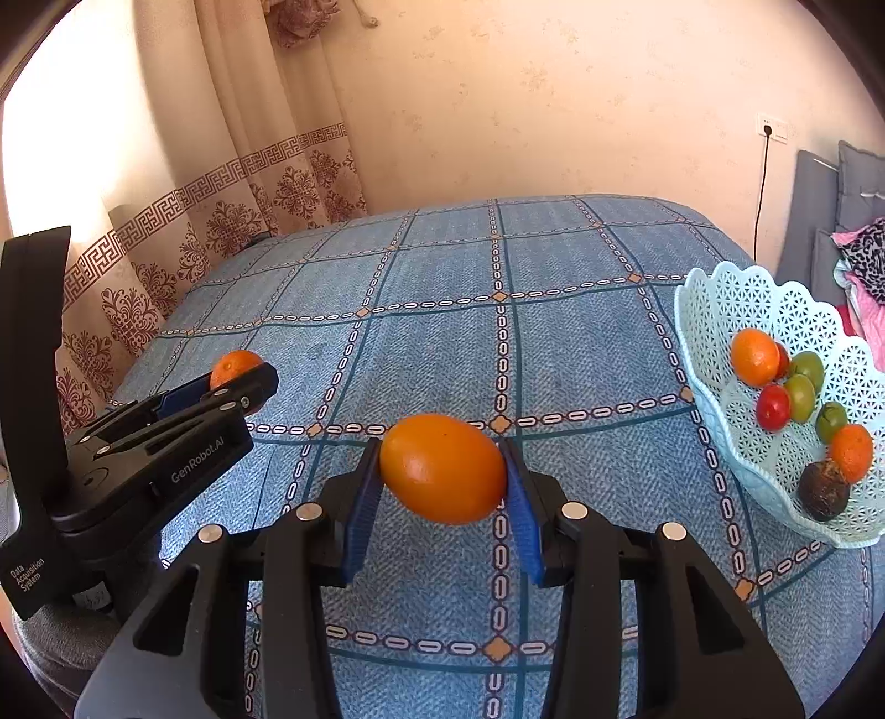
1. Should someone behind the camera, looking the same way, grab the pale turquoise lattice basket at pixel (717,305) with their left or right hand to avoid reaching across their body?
Right
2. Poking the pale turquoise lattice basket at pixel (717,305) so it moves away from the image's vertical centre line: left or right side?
Left
